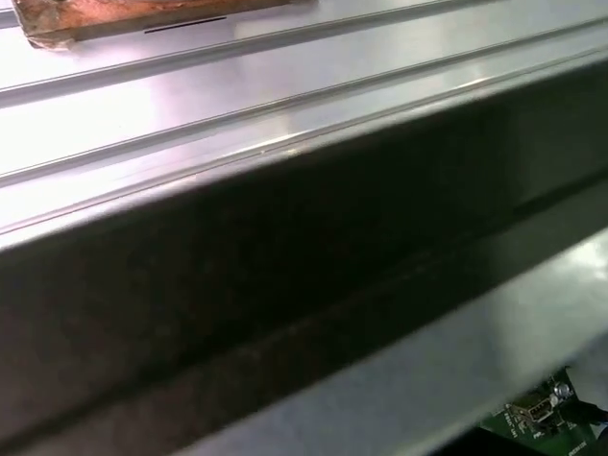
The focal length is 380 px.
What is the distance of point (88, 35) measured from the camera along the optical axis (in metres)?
0.18

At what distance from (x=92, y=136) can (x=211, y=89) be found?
0.06 m

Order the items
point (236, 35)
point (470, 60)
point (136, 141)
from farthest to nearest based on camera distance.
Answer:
point (470, 60), point (236, 35), point (136, 141)

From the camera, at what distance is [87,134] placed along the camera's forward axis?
7.02 inches

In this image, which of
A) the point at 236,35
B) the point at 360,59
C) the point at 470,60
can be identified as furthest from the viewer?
the point at 470,60

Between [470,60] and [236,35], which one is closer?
[236,35]

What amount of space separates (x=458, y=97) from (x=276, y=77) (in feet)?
0.39

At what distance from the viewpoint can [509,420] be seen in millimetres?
188

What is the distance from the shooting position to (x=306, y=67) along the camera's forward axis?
0.22m

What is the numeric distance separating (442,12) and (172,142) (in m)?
0.20

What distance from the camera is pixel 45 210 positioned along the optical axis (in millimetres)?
168

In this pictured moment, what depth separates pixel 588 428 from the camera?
20.1 cm

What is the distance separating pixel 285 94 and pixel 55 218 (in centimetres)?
13.0

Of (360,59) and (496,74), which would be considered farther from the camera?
(496,74)

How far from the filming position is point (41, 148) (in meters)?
0.17

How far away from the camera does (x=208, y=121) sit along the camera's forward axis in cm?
19.6

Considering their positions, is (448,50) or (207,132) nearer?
(207,132)

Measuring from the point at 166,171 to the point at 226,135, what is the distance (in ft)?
0.12

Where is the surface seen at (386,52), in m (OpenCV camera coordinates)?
(0.050, -0.107, 0.233)

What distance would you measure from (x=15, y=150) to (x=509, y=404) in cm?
26.4

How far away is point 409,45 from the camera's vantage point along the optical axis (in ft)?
0.78

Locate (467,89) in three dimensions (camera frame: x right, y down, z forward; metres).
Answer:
(0.105, -0.089, 0.246)

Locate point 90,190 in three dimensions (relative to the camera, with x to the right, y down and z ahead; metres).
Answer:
(-0.099, -0.017, 0.175)
